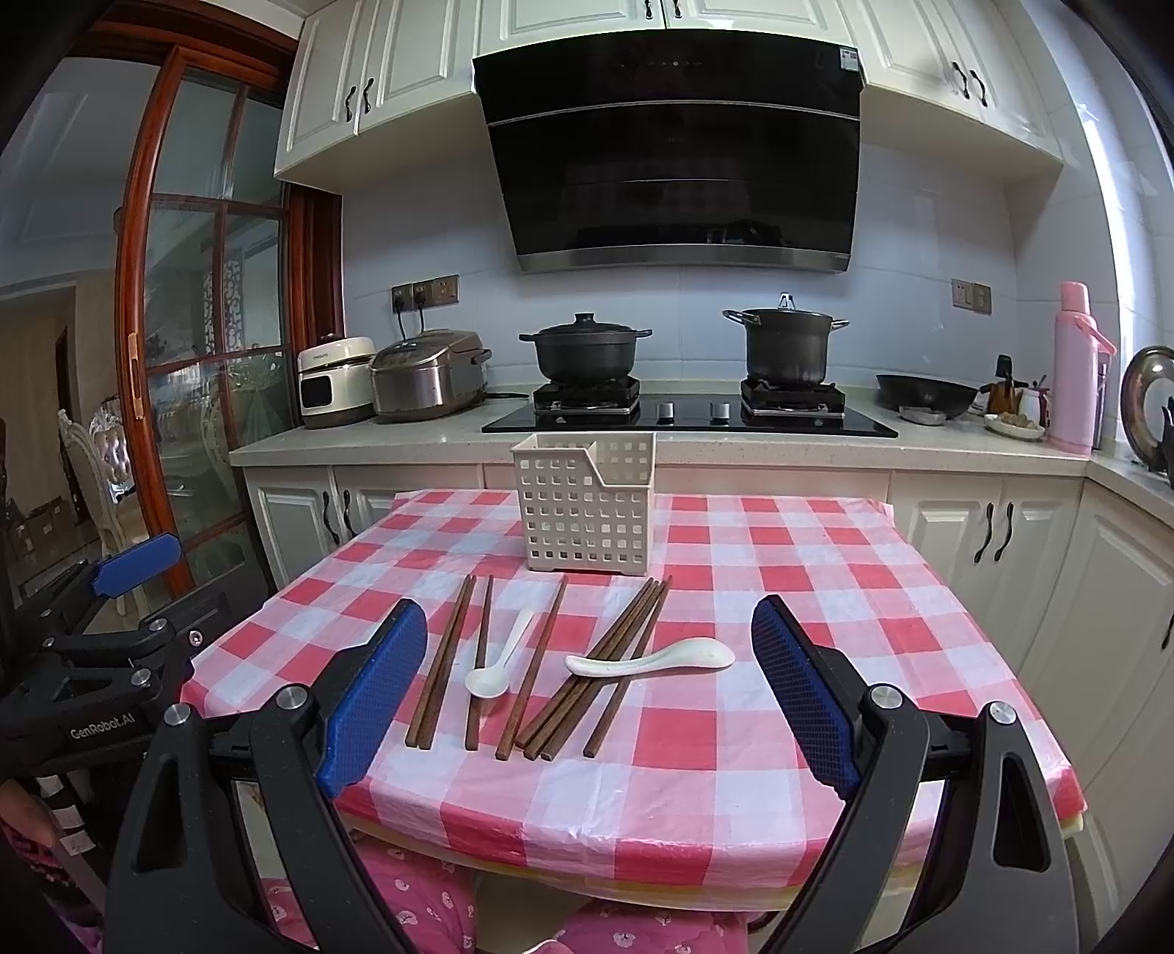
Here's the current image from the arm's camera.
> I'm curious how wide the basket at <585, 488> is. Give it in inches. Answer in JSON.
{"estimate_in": 5.7}
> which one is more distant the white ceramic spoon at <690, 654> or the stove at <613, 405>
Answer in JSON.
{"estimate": "stove"}
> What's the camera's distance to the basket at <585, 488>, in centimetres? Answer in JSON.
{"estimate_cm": 47.8}
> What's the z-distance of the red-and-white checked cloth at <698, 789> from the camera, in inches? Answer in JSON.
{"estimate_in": 9.2}
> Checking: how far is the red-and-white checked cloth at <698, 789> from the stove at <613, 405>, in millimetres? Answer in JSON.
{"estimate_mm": 805}
